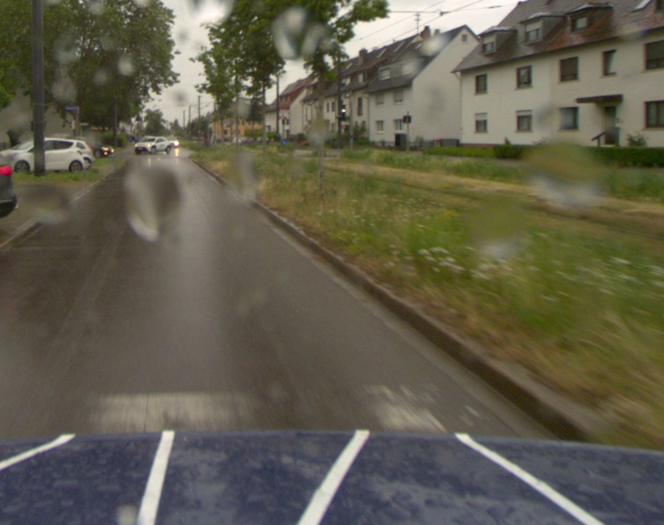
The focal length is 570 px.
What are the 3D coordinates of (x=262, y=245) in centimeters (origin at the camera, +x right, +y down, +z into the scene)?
(-105, -22, 838)

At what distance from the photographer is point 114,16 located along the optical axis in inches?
1575

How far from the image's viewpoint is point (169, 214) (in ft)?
36.5

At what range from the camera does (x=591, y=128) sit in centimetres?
3530

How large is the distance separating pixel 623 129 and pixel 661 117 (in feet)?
6.65

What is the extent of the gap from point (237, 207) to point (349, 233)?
4540mm

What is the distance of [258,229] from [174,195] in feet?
18.5

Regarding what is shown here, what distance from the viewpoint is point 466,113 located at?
46.6 metres

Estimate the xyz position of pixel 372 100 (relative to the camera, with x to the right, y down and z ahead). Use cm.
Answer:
(391, -1738, 6374)

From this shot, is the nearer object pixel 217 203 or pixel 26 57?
pixel 217 203

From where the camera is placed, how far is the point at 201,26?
2087cm

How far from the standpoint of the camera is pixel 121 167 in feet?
91.8

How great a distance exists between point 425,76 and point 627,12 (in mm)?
22587

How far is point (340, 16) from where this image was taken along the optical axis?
1027 cm

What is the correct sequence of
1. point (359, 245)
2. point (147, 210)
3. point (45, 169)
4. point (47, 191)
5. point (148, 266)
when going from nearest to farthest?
1. point (148, 266)
2. point (359, 245)
3. point (147, 210)
4. point (47, 191)
5. point (45, 169)

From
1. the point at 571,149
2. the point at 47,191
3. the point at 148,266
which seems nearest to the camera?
the point at 148,266

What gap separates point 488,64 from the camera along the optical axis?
43.3 metres

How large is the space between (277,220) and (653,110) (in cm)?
2793

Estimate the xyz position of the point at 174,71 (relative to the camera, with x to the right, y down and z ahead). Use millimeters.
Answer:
(-14053, -16860, 48610)

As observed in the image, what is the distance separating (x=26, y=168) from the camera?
19537mm

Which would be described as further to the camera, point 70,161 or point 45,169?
point 70,161

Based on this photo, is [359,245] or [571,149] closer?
[359,245]

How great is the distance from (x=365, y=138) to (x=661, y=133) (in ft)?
109
